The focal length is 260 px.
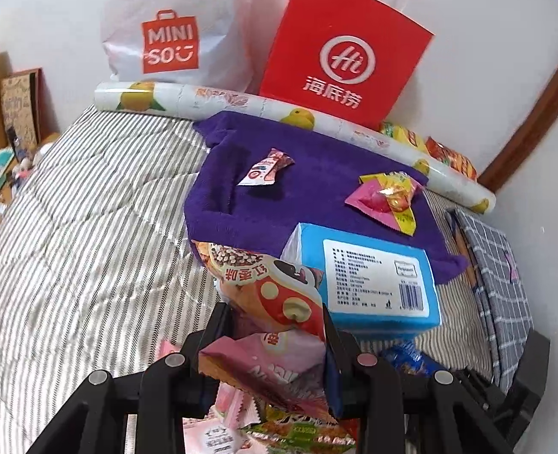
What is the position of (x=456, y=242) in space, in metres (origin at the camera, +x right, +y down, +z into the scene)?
(0.331, 0.024, 0.406)

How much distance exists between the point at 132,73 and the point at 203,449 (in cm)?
47.1

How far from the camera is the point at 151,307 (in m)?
0.197

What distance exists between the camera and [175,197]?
27.7 cm

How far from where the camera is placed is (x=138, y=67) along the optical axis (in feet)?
1.008

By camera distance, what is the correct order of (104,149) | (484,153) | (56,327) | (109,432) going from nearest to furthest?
(109,432)
(56,327)
(104,149)
(484,153)

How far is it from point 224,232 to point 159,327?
0.330 feet

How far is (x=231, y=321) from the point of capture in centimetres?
10.0

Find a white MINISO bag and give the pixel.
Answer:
(171, 19)

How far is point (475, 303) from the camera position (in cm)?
33.5

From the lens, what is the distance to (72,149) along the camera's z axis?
0.271m

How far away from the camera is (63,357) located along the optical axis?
14.0 centimetres

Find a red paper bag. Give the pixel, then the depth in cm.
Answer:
(342, 52), 33.1 cm

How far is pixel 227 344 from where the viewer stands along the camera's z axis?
3.00 inches

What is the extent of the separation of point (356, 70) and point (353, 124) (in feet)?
0.304

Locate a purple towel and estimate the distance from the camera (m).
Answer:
[317,203], 0.334 m

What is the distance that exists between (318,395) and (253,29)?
53.4 centimetres

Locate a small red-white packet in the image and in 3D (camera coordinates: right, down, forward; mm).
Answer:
[265, 166], at (-15, -70, 297)

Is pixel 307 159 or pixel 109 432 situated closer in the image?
pixel 109 432

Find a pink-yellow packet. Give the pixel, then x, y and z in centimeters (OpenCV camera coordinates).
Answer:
(390, 200), at (14.8, -3.6, 32.6)

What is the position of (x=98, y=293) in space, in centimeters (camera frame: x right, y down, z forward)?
(-15.9, 5.7, 18.6)

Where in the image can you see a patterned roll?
(274, 110)

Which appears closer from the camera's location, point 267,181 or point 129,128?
point 267,181
